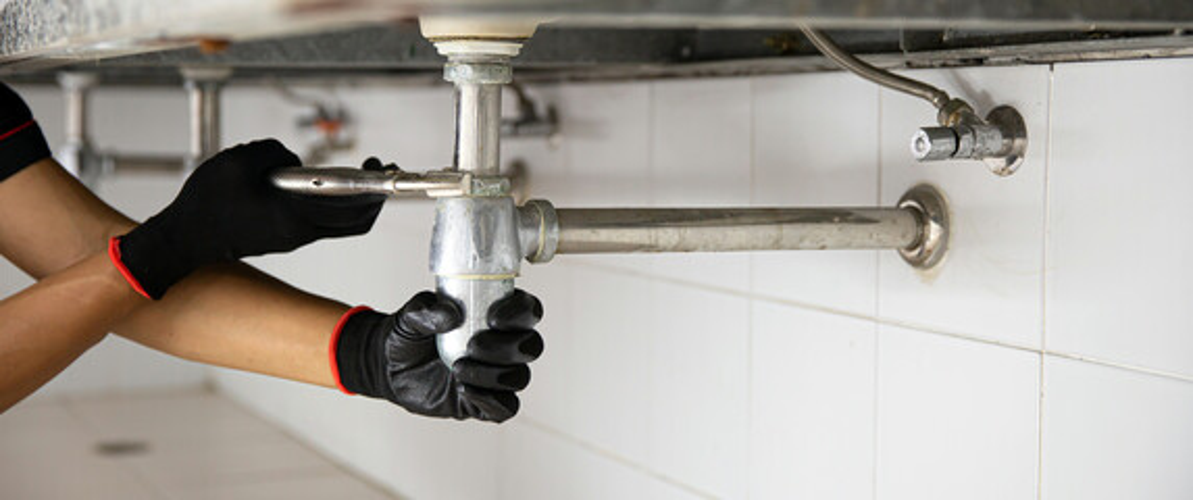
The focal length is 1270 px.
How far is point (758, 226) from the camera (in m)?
0.782
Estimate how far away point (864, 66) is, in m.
0.842
